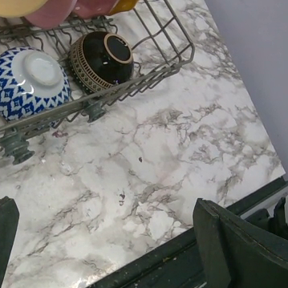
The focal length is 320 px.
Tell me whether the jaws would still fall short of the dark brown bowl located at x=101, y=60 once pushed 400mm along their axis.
No
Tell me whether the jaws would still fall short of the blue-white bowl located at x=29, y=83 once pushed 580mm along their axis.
No
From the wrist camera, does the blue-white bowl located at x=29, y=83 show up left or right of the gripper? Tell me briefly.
With the gripper as reference, the blue-white bowl located at x=29, y=83 sits to the left.
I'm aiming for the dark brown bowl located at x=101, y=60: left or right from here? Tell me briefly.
To grasp the dark brown bowl located at x=101, y=60, the jaws have to slide left.
